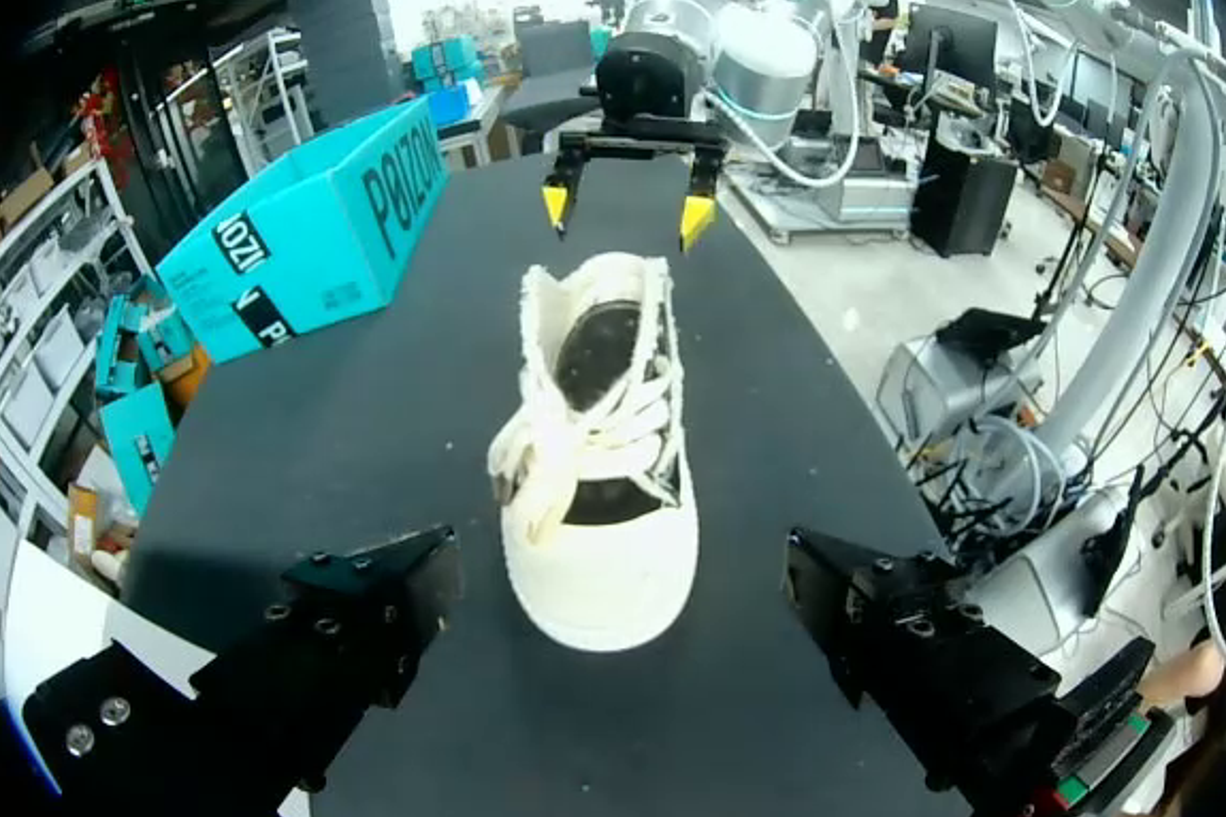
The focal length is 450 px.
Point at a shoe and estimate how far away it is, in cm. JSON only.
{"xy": [587, 461], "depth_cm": 18.5}
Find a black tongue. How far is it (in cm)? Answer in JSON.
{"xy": [595, 355], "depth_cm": 21.9}
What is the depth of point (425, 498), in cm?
25.7
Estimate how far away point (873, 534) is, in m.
0.216
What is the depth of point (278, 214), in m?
0.302
